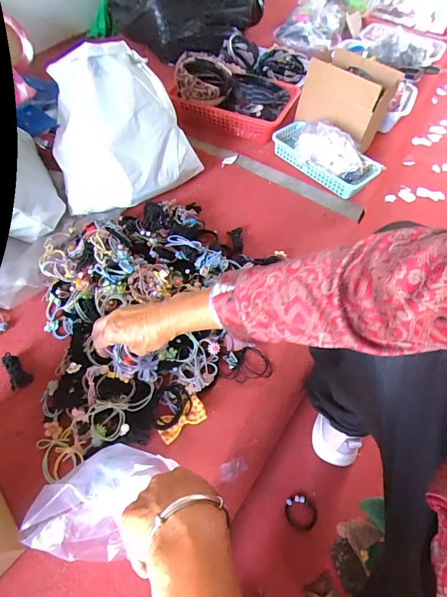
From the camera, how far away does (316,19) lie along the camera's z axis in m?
1.20

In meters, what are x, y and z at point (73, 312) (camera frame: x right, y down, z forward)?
(-0.245, 0.023, 0.566)

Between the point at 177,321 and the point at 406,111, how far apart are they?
3.393 feet

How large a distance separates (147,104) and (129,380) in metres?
0.52

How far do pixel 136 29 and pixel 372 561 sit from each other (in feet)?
4.97

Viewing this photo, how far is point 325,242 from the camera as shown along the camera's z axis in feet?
2.44

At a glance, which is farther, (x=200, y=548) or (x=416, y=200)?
(x=416, y=200)

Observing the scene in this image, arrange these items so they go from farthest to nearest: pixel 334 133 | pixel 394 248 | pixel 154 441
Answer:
pixel 334 133 > pixel 154 441 > pixel 394 248

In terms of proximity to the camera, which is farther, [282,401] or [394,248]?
[282,401]

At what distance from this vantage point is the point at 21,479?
18.23 inches

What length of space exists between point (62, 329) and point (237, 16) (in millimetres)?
1349

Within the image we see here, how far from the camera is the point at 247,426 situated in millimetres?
528

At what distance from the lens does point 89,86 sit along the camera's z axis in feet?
2.01

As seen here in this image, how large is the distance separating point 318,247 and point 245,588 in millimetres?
618

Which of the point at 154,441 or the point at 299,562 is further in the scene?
the point at 299,562

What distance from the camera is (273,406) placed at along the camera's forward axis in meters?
0.55

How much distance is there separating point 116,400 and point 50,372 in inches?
5.51

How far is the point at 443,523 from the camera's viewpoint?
7.91 inches

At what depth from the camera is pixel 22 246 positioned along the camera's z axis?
70.2 cm

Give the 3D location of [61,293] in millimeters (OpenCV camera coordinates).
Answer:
(-278, -8, 595)

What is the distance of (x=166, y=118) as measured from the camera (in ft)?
2.28

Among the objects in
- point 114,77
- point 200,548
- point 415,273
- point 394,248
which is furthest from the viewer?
point 114,77

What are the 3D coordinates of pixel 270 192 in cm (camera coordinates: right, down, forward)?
(11.3, -25.6, 83.7)
